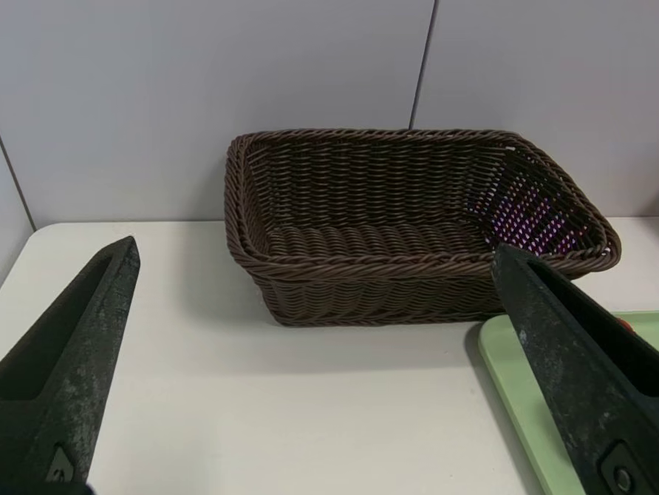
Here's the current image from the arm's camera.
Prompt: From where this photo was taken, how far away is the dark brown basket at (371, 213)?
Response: It's roughly 507 millimeters from the lens.

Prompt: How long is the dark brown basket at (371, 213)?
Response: I'd say 293 millimeters.

